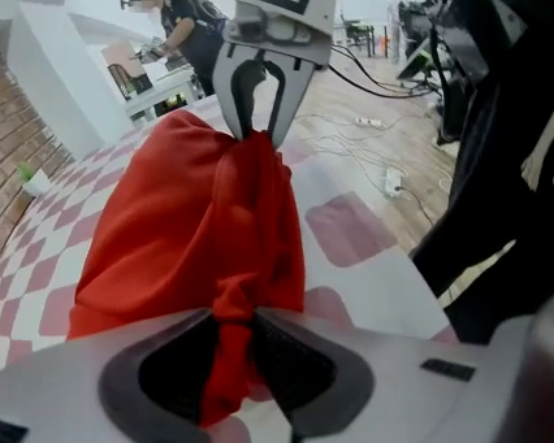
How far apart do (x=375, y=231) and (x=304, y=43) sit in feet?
0.585

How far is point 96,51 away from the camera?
2.770 feet

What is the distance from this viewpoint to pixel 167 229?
0.381 ft

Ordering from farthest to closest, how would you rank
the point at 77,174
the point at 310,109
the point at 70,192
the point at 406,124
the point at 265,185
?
1. the point at 310,109
2. the point at 406,124
3. the point at 77,174
4. the point at 70,192
5. the point at 265,185

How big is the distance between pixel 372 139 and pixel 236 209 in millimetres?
1826

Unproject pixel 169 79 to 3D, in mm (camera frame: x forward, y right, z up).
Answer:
(1205, -810, 1161)

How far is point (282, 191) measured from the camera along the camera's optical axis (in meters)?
0.161

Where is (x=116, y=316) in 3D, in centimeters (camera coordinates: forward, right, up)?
(8.3, -8.9, -5.7)

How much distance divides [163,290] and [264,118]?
1.126ft

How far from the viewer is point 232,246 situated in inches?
4.64

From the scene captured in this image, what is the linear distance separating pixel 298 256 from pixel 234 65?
188 mm

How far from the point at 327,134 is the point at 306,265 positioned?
182.8cm

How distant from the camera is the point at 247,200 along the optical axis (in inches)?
5.48

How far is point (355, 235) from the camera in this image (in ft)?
0.564

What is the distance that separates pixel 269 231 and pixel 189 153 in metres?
0.088

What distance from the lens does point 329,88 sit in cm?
252.9

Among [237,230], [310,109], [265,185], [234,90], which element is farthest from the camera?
[310,109]

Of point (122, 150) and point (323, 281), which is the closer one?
point (323, 281)

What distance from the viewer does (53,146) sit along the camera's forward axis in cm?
46.7

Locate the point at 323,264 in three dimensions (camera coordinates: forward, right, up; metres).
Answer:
(0.159, 0.038, -0.034)

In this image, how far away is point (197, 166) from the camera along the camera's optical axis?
137 millimetres

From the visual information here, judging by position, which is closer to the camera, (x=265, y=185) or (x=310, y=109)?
(x=265, y=185)
